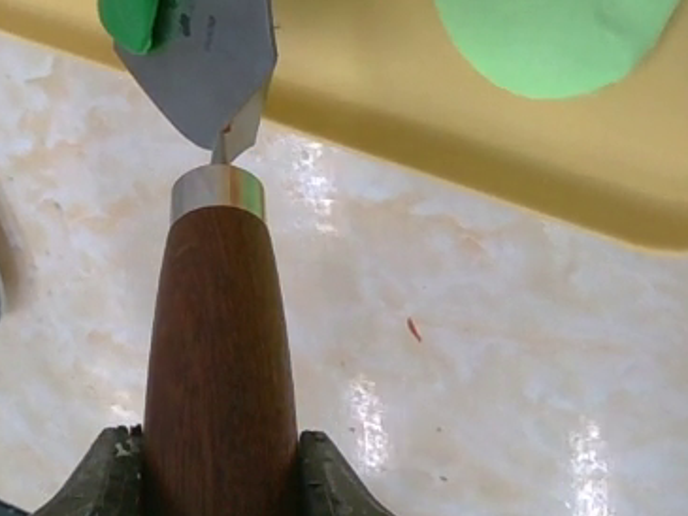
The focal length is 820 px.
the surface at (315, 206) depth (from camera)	27.7 cm.
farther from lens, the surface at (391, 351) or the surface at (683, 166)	The surface at (391, 351).
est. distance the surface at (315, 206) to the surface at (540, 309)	8.0 cm.
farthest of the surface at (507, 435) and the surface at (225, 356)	The surface at (507, 435).
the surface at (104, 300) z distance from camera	36.8 cm.
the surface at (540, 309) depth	25.2 cm.
